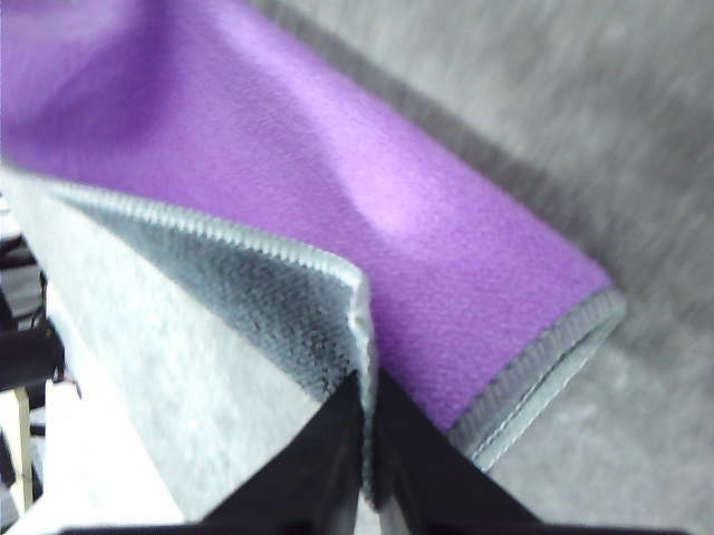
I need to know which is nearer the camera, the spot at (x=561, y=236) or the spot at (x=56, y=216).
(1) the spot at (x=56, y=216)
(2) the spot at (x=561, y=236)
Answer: (2) the spot at (x=561, y=236)
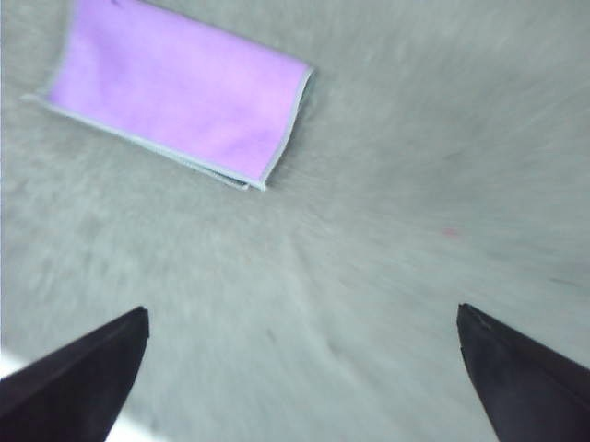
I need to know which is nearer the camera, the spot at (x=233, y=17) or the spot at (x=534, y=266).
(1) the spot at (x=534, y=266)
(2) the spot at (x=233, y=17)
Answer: (1) the spot at (x=534, y=266)
